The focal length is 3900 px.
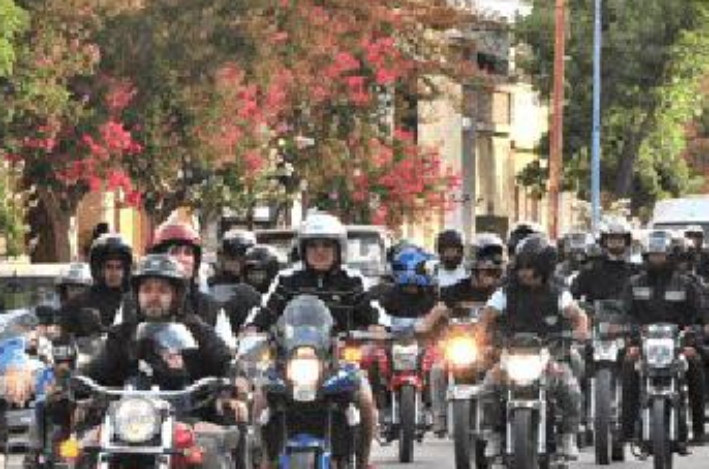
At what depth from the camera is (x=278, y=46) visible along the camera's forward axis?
192 ft

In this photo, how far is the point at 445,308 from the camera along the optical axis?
26029 mm

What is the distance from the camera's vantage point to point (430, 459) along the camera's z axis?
101ft

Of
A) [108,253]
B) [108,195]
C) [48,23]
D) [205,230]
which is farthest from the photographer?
[108,195]

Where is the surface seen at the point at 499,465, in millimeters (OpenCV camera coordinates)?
(1106, 1770, 29856)

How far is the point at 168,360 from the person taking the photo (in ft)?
56.2

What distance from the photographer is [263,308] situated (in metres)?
22.2

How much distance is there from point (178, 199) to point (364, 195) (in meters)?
9.67

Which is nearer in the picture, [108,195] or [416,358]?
[416,358]

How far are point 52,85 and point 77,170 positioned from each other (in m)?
3.70

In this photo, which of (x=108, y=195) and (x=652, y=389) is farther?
(x=108, y=195)

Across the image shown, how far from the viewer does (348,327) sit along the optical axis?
77.3 ft

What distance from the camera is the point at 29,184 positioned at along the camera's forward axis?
54.4 m

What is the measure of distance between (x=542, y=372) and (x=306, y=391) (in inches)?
195

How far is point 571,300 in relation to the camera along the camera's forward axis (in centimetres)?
2656

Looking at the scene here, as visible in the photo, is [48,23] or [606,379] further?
[48,23]

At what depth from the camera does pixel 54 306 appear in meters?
22.6

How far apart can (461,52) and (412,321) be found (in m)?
43.4

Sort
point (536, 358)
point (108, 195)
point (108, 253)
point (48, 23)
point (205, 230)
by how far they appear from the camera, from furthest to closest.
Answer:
point (108, 195) → point (205, 230) → point (48, 23) → point (536, 358) → point (108, 253)

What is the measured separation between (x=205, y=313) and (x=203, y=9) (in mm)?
35040

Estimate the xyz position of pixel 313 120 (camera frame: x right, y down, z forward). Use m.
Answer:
(-0.69, -1.89, 64.89)

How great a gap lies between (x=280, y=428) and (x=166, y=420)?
5114mm

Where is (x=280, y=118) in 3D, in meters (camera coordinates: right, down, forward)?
(-1.19, -1.86, 62.50)
